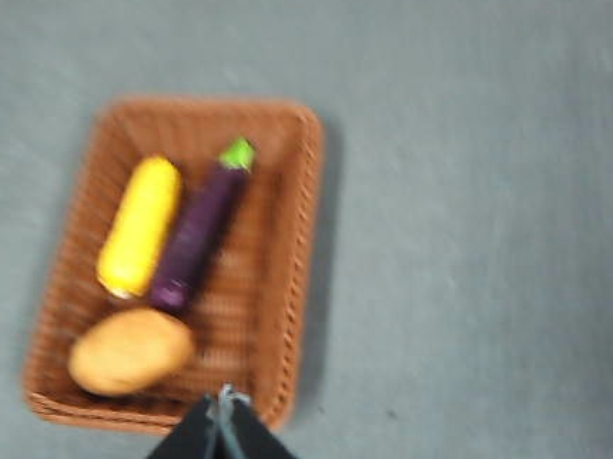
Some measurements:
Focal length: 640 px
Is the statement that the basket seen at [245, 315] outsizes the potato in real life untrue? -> No.
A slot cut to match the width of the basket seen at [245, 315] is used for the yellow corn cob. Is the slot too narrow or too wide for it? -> Too wide.
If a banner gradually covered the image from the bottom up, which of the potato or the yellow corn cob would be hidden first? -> The potato.
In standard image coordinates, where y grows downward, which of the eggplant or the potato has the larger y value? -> The potato.
